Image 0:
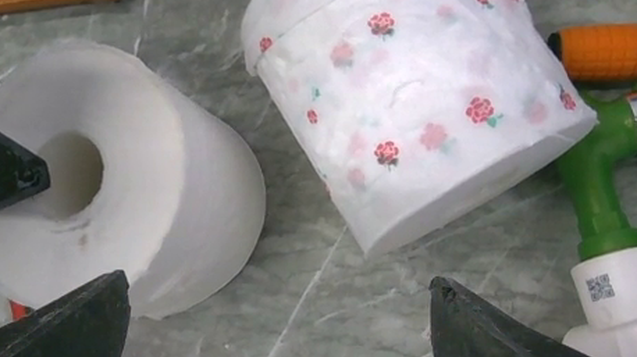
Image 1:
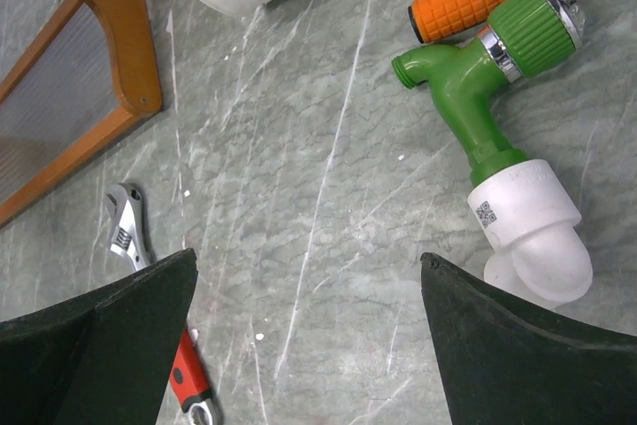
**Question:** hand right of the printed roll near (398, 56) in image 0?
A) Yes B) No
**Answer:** B) No

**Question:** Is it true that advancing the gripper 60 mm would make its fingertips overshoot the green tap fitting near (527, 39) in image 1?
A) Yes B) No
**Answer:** B) No

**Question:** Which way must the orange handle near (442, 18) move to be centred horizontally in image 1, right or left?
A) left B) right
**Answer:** A) left

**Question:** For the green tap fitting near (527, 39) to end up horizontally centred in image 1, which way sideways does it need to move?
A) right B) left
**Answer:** B) left

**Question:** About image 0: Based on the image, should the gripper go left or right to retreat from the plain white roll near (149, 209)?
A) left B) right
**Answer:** B) right

